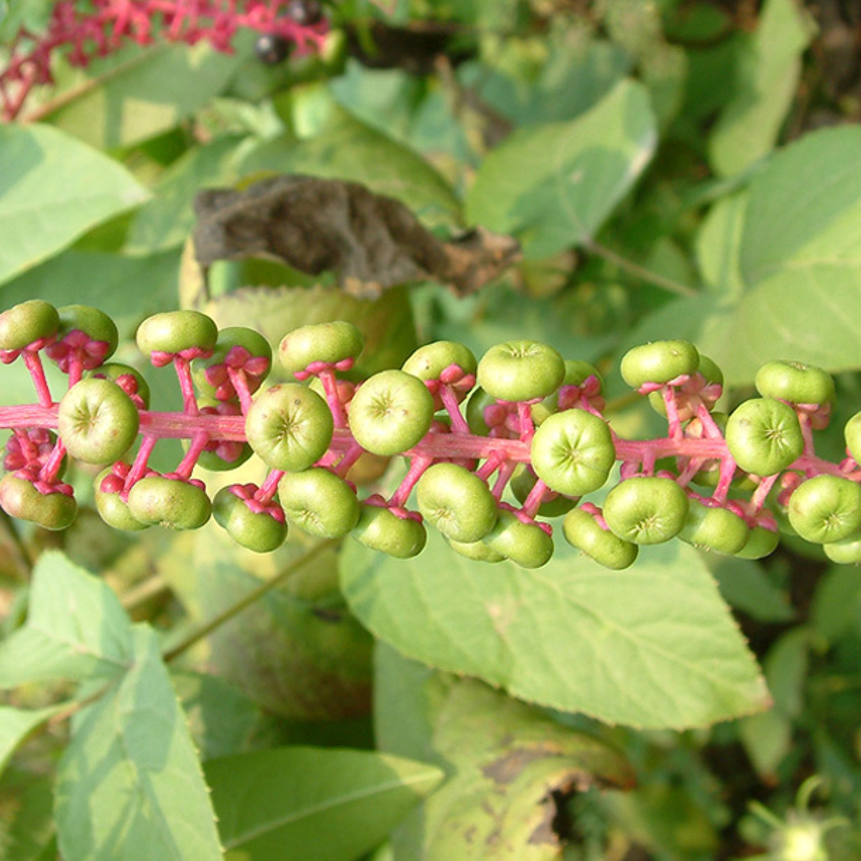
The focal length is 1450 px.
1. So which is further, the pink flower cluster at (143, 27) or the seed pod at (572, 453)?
The pink flower cluster
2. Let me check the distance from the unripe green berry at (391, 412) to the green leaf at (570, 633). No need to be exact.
~0.07 meters
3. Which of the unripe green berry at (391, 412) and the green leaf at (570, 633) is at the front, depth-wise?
The unripe green berry
